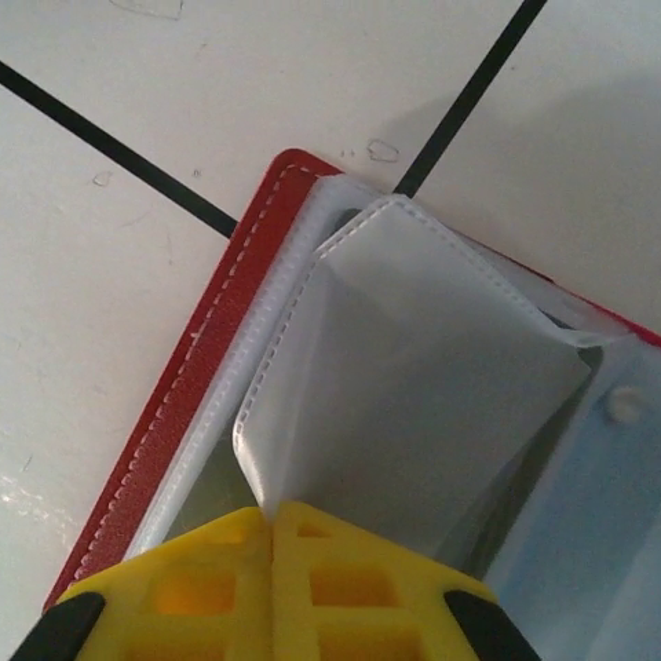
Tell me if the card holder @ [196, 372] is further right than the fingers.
No.

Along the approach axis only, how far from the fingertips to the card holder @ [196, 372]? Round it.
0.02 metres along the approach axis.

